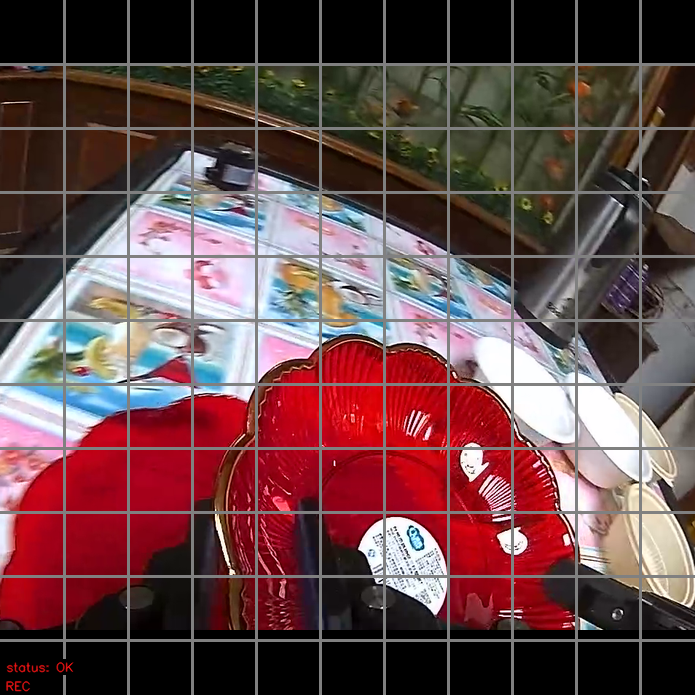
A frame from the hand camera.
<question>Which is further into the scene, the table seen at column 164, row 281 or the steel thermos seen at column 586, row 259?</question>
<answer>the steel thermos</answer>
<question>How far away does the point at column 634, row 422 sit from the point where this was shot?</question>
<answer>about 22.3 in</answer>
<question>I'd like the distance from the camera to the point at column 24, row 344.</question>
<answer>about 9.1 in</answer>
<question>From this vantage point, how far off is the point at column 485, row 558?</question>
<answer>about 7.1 in</answer>
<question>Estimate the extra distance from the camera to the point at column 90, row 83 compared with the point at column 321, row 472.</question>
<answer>about 33.6 in</answer>
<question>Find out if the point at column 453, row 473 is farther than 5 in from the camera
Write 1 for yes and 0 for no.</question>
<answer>1</answer>
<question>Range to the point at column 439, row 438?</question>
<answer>about 7.7 in</answer>
